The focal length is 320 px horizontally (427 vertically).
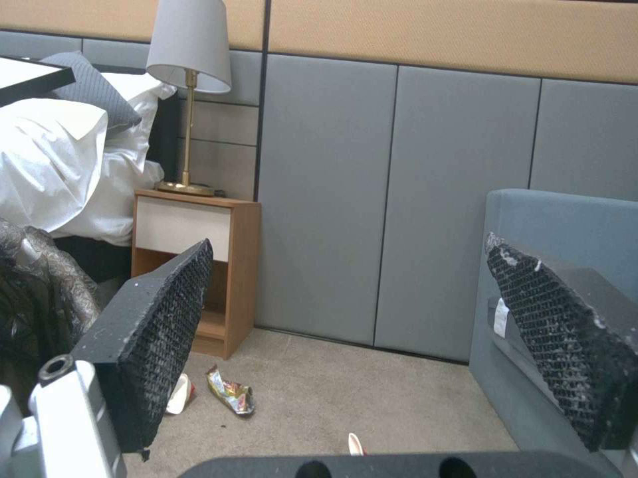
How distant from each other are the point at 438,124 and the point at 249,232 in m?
0.80

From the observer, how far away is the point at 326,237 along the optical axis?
1.33m

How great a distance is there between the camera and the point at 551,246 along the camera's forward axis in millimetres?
1011

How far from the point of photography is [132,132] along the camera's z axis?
117.0 centimetres

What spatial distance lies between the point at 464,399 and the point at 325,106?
0.95 meters

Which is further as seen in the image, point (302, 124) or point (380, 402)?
point (302, 124)

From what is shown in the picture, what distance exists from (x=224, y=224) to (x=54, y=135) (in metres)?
0.48

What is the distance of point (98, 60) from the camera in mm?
1498

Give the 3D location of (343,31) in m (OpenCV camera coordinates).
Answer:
(0.097, -0.635, 1.310)

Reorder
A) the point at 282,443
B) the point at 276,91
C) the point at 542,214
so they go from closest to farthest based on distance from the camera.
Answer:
1. the point at 282,443
2. the point at 542,214
3. the point at 276,91

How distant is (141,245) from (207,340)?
33.1 centimetres

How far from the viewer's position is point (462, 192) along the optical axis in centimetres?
125.0

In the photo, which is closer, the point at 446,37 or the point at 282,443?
the point at 282,443

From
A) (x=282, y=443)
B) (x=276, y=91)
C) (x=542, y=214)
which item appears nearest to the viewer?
(x=282, y=443)

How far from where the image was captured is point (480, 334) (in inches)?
44.84

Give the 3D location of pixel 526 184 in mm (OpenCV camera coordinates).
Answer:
(786, -156, 1221)

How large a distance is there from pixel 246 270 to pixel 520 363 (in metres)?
0.91

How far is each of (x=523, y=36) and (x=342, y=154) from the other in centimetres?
76.3

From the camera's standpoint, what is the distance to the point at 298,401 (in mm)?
965

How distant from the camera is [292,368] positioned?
1.12 m

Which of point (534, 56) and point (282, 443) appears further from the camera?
point (534, 56)

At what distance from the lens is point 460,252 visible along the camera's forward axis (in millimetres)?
1256

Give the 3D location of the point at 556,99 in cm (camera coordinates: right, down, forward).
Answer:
(88.7, -39.3, 119.7)
